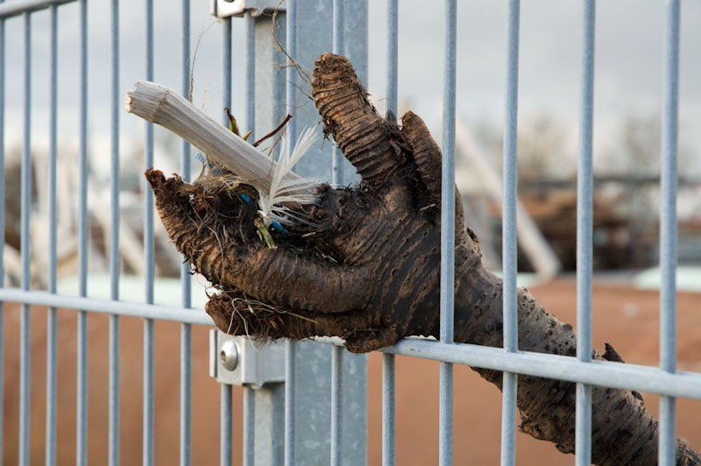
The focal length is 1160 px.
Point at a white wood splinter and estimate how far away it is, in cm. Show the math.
Location: (203, 133)
Opposite edges: (130, 89), (312, 193)
Size in pixels = √((312 - 130)² + (193 - 89)²) = 210 px
True size ≈ 11.8 cm
Distance from the camera = focal length × true size / size in pixels = 1160 × 11.8 / 210 = 65.2 cm
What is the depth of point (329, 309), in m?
0.68
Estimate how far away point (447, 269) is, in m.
0.69
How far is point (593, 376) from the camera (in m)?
0.63
